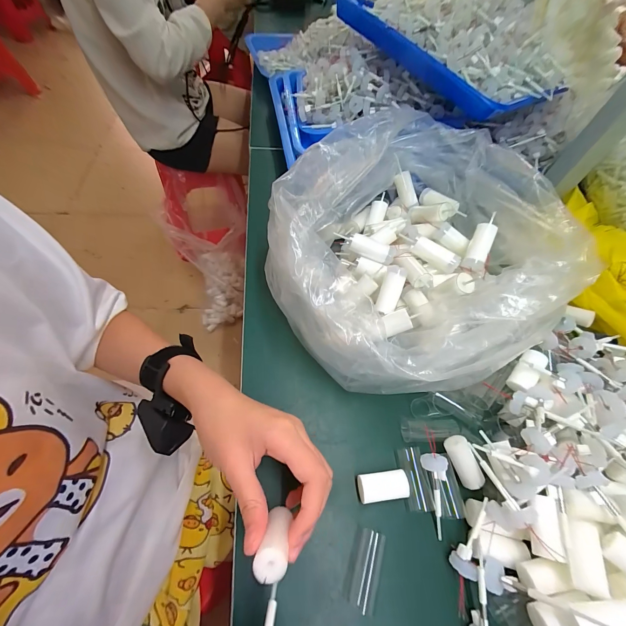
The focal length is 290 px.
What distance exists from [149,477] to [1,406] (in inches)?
7.70

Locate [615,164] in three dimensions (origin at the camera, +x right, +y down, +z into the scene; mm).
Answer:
(396, -194, 384)

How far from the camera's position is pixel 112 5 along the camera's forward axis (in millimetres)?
558

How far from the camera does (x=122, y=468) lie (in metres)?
0.34

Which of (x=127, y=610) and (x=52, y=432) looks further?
(x=127, y=610)

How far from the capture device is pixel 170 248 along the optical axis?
125.4 cm

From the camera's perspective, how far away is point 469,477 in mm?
254

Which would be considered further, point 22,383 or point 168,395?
point 168,395

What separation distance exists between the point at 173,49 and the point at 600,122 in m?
0.81

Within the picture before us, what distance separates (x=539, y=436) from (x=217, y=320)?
1.07 m

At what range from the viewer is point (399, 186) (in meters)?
0.39

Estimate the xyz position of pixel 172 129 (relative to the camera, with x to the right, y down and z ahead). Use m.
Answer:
(-0.387, -0.505, 0.805)

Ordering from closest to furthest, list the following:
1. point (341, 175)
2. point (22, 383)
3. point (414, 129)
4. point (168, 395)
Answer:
point (22, 383) < point (168, 395) < point (341, 175) < point (414, 129)

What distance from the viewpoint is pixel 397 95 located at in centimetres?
45.6

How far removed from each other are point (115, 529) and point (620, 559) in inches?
17.66

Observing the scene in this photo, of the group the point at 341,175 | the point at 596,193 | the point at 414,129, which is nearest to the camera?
the point at 341,175

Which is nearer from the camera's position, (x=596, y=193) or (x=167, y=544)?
(x=167, y=544)

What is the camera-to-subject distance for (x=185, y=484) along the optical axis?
39.6 centimetres

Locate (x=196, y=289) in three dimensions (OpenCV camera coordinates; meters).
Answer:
(-0.492, -0.098, 1.238)

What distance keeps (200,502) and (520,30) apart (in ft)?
2.49

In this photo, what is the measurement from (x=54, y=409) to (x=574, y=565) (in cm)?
41.4

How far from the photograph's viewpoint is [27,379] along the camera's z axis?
0.23 m

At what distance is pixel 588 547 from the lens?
0.683 ft
